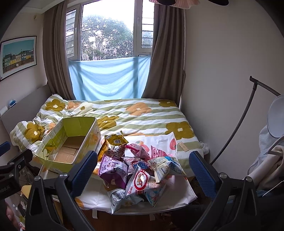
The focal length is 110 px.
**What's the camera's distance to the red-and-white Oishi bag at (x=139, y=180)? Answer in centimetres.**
~28.6 cm

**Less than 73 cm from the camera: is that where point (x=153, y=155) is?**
Yes

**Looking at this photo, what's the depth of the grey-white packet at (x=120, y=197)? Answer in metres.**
~0.266 m

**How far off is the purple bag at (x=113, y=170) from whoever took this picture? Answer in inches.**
~12.4 in

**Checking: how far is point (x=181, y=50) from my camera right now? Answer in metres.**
~1.248 m

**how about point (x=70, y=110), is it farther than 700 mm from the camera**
Yes

